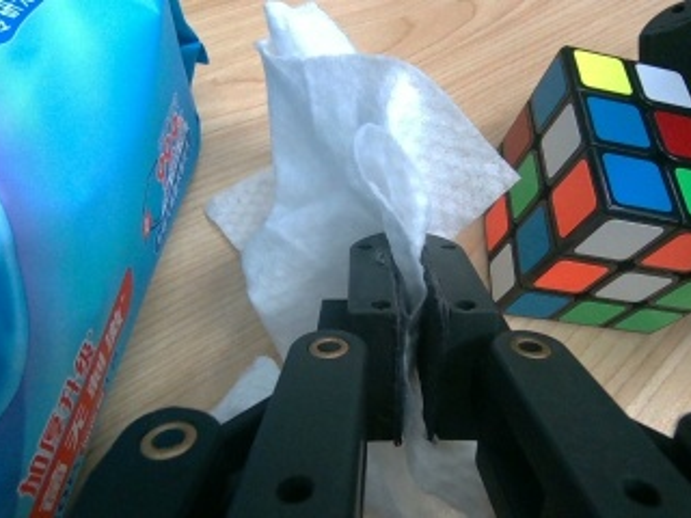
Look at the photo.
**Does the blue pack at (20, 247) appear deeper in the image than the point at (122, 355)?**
no

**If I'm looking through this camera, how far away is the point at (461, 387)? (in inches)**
about 2.5 inches

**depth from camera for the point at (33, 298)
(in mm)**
about 71 millimetres

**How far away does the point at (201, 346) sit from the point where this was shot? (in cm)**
about 12.5 centimetres

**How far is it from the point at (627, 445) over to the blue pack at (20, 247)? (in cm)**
about 8.0 centimetres

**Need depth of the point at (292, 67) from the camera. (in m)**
about 0.097 metres

